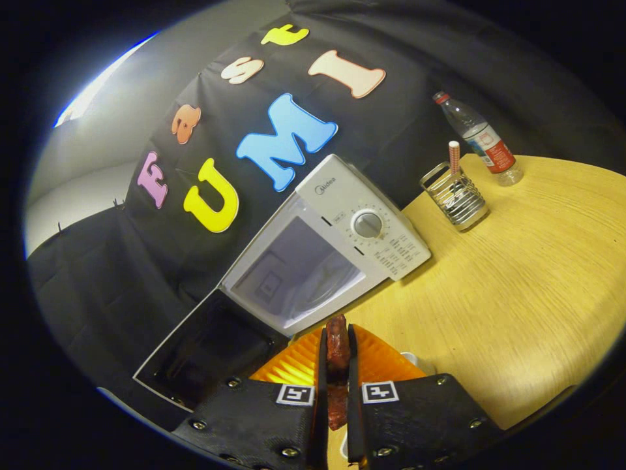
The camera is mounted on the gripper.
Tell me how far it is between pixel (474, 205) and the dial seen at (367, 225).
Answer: 0.187 m
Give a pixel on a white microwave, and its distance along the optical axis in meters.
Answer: (338, 241), 0.316 m
